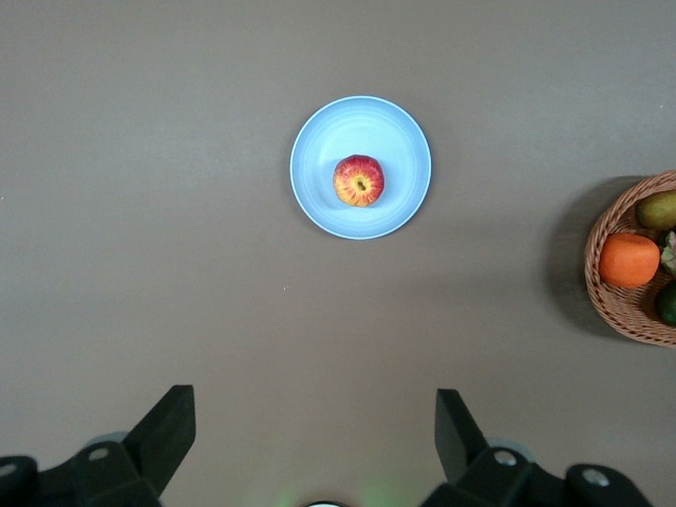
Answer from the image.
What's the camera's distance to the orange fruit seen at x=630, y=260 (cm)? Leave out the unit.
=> 53
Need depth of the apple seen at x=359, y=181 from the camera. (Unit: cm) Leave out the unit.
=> 54
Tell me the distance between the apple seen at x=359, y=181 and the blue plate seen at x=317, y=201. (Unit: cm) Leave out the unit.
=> 9
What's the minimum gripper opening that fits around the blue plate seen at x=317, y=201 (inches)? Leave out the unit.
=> 8
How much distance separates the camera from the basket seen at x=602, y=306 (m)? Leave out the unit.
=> 0.57
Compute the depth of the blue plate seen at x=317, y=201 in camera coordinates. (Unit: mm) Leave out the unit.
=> 603
